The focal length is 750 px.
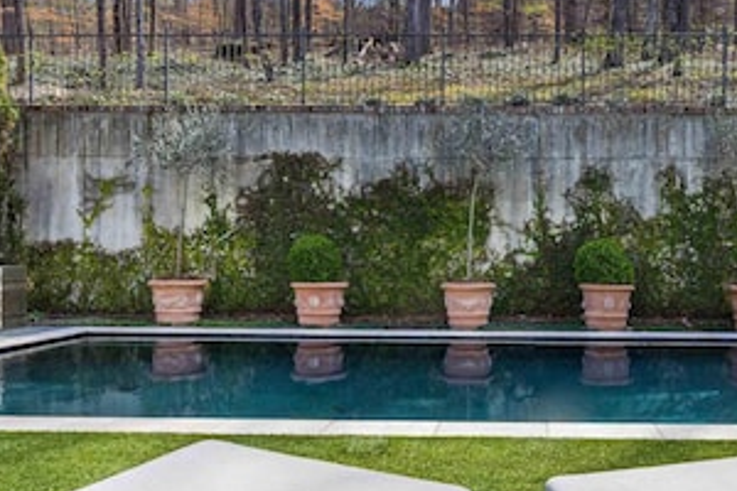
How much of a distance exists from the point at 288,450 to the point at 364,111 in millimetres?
7447

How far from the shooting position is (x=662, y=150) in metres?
10.2

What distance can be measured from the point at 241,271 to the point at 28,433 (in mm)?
6284

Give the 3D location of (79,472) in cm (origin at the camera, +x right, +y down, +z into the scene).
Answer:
(-144, 118, 425)

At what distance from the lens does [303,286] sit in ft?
34.0

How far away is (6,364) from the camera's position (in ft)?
27.9

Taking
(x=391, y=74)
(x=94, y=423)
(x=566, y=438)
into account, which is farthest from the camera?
(x=391, y=74)

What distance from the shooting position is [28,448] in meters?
4.76

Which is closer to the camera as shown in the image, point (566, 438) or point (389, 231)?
point (566, 438)

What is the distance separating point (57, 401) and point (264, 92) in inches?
348

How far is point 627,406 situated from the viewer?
18.7 feet

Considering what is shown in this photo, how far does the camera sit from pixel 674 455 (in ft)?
13.1

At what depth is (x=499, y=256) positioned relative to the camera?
10.6 m

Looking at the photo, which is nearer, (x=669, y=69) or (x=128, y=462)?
(x=128, y=462)

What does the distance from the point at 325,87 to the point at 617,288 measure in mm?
7325

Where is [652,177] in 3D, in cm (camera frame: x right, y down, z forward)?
(409, -98, 1020)

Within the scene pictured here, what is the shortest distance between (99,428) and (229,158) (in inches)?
268

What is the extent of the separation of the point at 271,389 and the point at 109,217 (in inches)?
228

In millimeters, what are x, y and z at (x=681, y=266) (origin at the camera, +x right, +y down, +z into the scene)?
(4438, 292, 9945)

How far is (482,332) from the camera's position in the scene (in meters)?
9.25

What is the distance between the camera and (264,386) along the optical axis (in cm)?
703

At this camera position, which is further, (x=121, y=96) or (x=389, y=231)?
(x=121, y=96)

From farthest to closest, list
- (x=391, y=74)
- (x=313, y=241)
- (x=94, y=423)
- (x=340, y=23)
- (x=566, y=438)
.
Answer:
(x=340, y=23) > (x=391, y=74) > (x=313, y=241) > (x=94, y=423) > (x=566, y=438)
